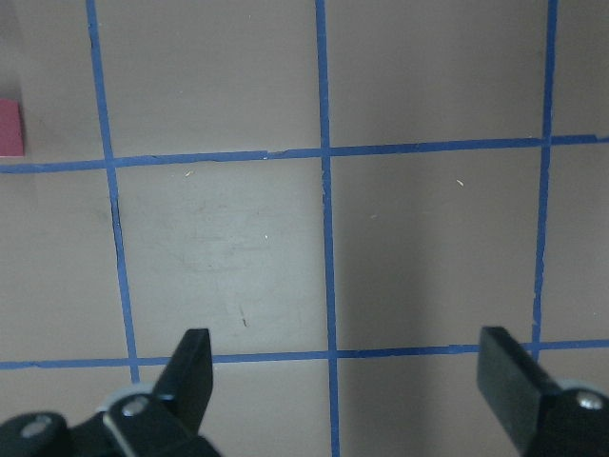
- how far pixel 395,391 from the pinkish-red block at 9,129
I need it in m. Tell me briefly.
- The segment joining pixel 395,391 and the pinkish-red block at 9,129 has a length of 0.52 m.
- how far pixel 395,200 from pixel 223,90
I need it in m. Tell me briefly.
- The segment joining pixel 395,200 and pixel 223,90 has a length of 0.22 m.
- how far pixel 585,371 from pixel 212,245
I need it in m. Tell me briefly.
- The segment joining pixel 585,371 and pixel 212,245 has a length of 0.47 m.
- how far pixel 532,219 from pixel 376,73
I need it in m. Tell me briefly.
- The segment joining pixel 532,219 and pixel 376,73 has a length of 0.24 m.
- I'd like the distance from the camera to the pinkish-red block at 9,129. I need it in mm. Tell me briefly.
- The distance from the camera to the pinkish-red block at 9,129 is 468 mm.
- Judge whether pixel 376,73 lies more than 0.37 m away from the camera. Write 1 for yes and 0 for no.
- 1
